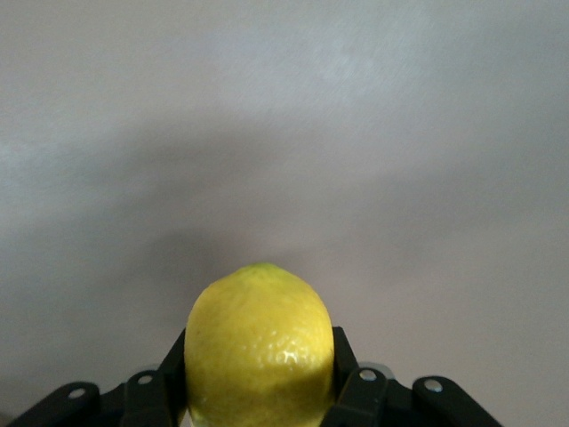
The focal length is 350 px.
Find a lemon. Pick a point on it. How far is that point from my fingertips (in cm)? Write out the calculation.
Where the fingertips would meet: at (264, 340), depth ≈ 16.4 cm
Lemon: at (260, 342), depth ≈ 12.0 cm
Forward = object depth − fingertip depth = 12.0 − 16.4 = -4.4 cm
Right of the fingertips ≈ 0.2 cm
Down from the fingertips ≈ -1.5 cm
Total distance = √(forward² + right² + down²) = √((-4.4)² + 0.2² + (-1.5)²) = 4.7 cm
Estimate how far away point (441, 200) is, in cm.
25.8
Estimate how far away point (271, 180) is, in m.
0.24
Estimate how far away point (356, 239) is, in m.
0.26
